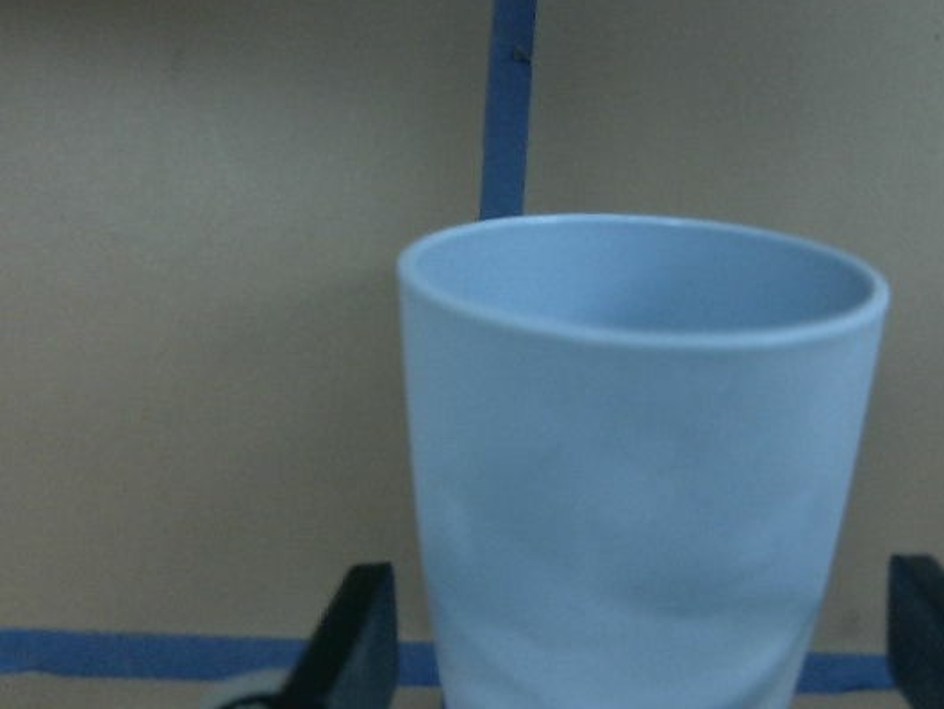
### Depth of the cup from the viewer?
12.9 centimeters

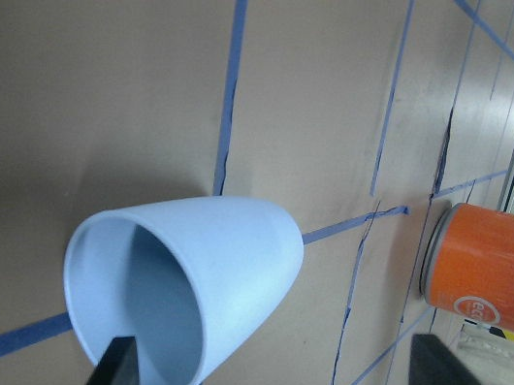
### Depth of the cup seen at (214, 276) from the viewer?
16.5 centimeters

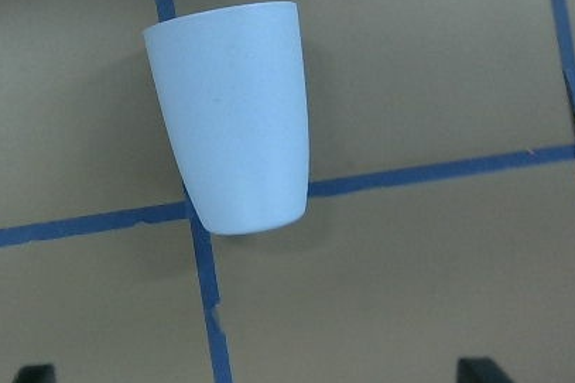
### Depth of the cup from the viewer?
29.5 centimeters

